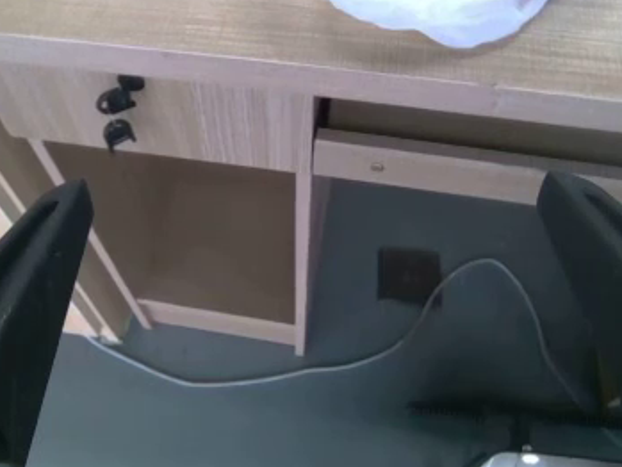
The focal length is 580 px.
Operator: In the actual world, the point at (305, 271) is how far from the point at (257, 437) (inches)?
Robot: It comes to 14.0 in.
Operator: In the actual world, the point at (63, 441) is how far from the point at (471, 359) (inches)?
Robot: It comes to 26.5 in.
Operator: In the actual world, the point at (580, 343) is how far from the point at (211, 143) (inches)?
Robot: It comes to 31.6 in.
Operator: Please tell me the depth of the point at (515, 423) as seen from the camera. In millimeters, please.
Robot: 972 mm, roughly.
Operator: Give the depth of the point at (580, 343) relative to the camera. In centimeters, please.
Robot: The depth is 104.7 cm.
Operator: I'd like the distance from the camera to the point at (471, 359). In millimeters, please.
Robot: It's about 1022 mm away.
